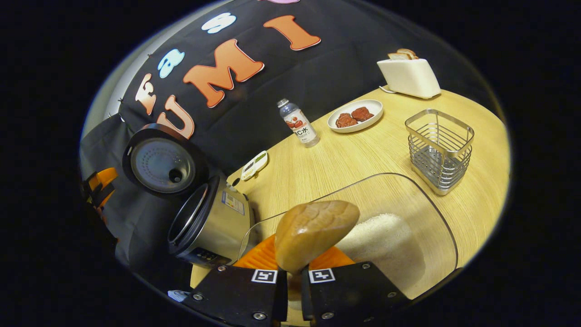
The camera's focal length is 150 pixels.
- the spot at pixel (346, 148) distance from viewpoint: 36.2 cm
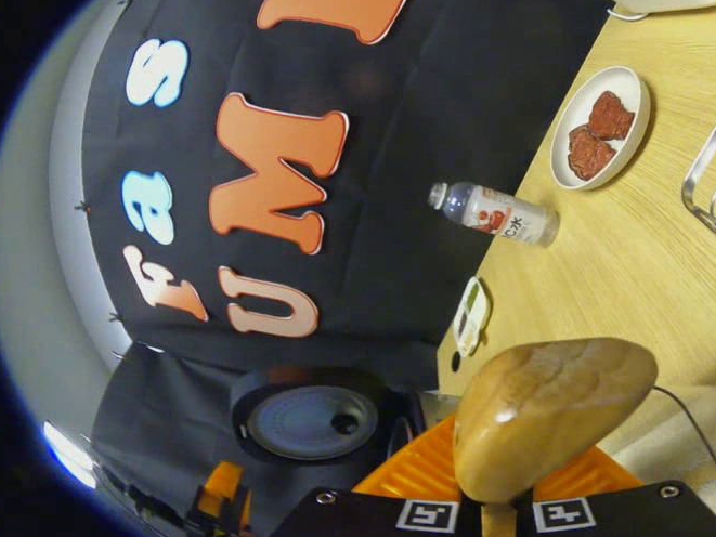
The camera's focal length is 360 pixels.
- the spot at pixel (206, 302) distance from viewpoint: 102.2 cm
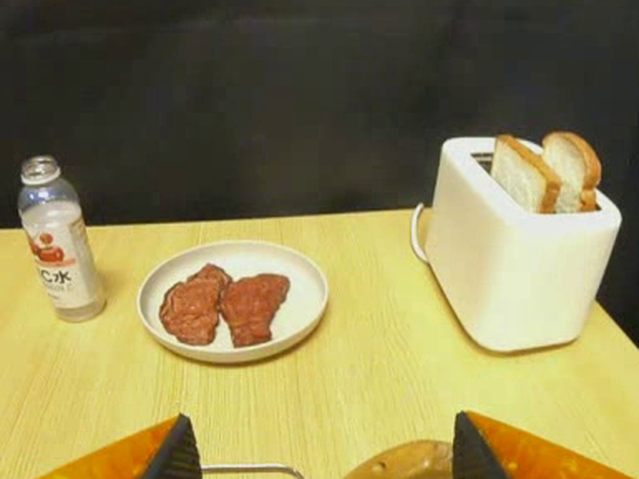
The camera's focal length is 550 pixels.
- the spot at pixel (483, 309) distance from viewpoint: 44.8 cm
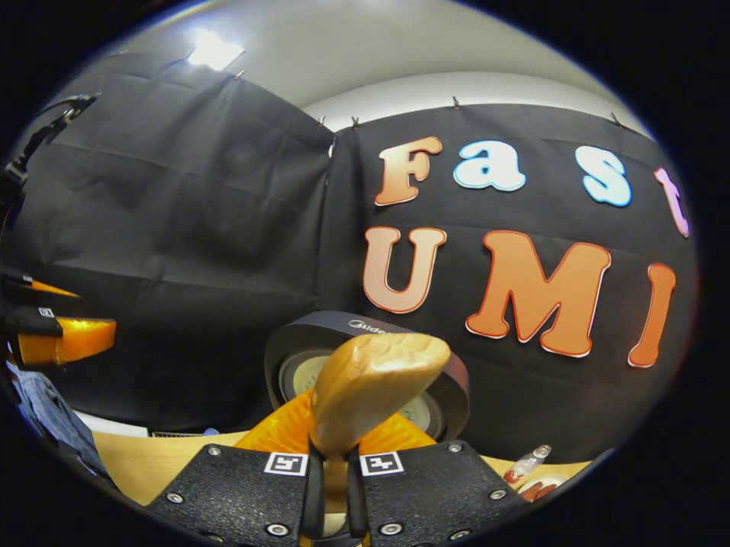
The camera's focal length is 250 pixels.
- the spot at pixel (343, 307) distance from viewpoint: 86.0 cm
